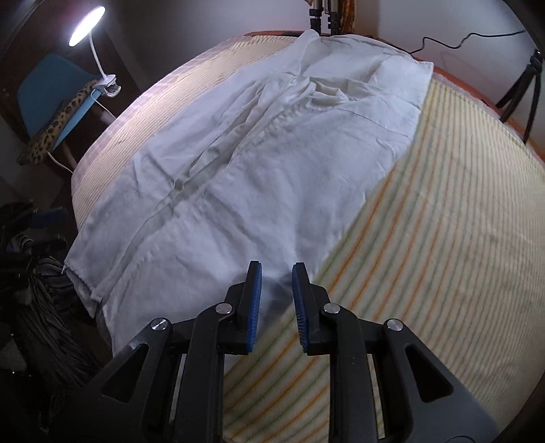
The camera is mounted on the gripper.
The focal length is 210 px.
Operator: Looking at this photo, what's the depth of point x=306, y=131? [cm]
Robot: I'd estimate 18.4 cm.
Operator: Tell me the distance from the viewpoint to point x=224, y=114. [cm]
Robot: Depth: 22.7 cm.
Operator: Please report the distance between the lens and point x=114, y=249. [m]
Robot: 0.164 m or so.
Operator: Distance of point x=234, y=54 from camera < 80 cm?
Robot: yes
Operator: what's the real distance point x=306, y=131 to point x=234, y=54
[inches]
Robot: Roughly 13.4 in in a straight line.
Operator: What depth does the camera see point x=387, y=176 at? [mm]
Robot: I'd say 168 mm.
